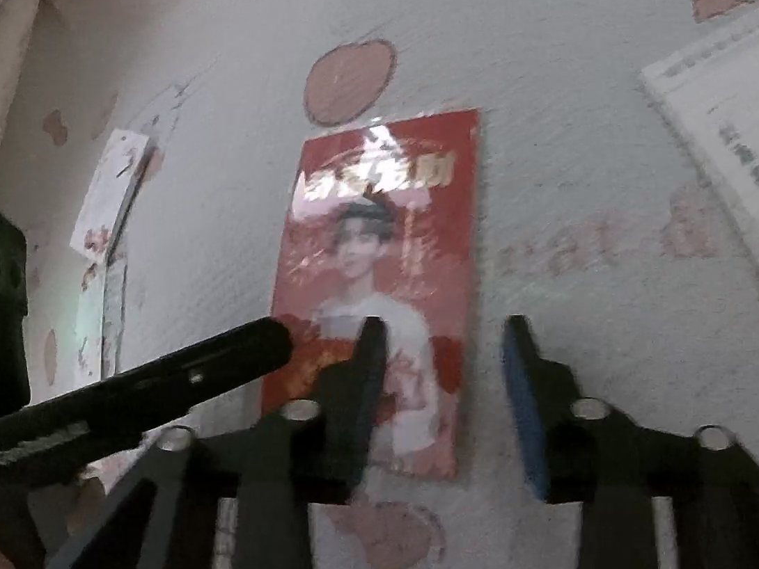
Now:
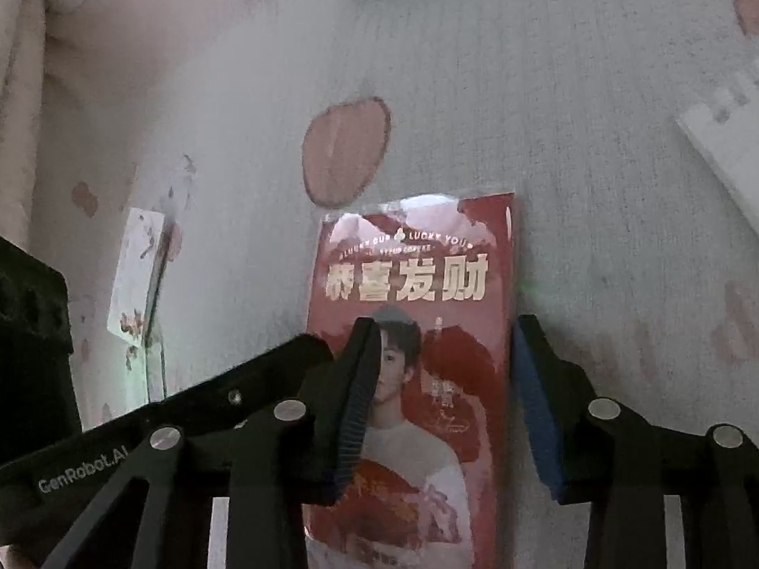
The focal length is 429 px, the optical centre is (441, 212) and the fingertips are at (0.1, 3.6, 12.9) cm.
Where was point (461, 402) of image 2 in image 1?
[429, 269]
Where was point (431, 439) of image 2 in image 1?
[400, 305]
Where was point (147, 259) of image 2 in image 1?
[123, 178]
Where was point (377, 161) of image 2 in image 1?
[379, 90]
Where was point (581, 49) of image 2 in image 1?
[565, 17]
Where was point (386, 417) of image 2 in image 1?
[357, 292]
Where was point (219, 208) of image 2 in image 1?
[209, 129]
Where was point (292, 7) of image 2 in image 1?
out of view
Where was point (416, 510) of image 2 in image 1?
[382, 379]
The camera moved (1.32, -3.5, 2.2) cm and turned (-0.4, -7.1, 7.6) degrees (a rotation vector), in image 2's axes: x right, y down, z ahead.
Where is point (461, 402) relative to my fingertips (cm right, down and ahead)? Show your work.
Match in image 1: (429, 269)
Lens distortion: too large to triangulate
Estimated depth ≈ 11.6 cm
Right of the camera ≈ 0.6 cm
Down from the camera ≈ 5.6 cm
Offset = (right, down, depth) − fingertips = (0.6, 5.6, 11.6) − (0.1, 3.6, 12.9) = (0.5, 2.0, -1.3) cm
Is that point where the fingertips would close? maybe
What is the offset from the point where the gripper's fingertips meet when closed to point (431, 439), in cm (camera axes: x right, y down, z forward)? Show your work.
Match in image 1: (400, 305)
Lens distortion: too large to triangulate
Estimated depth ≈ 11.7 cm
Right of the camera ≈ -0.3 cm
Down from the camera ≈ 6.9 cm
Offset = (right, down, depth) − fingertips = (-0.3, 6.9, 11.7) − (0.1, 3.6, 12.9) = (-0.4, 3.3, -1.2) cm
Is that point where the fingertips would close? no
